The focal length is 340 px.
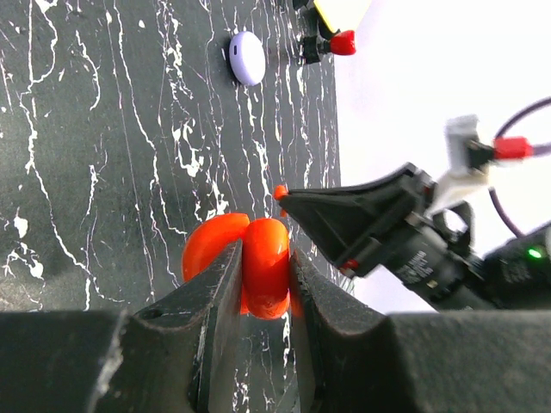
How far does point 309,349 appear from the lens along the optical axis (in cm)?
7.6

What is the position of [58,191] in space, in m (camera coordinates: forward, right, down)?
(0.167, -0.105, -0.009)

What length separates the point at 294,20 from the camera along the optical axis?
48.2 centimetres

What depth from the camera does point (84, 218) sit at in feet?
0.591

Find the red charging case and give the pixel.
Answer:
(215, 245)

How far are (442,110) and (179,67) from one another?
61.0 cm

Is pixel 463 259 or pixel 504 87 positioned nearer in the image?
pixel 463 259

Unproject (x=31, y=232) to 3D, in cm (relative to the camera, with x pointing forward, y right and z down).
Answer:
(15.5, -11.0, 1.1)

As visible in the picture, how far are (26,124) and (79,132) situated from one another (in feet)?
0.088

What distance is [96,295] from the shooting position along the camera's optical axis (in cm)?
18.7

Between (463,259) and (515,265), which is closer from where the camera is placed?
(515,265)

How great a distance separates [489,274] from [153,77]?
280 mm

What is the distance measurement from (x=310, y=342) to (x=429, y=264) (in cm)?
22.9

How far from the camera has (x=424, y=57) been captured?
673 millimetres

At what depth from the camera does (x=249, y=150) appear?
355 millimetres

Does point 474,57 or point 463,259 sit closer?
point 463,259

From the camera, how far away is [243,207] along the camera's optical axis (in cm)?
34.2

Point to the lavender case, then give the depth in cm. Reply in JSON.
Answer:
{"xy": [248, 58], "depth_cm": 31.4}

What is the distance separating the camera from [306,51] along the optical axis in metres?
0.520
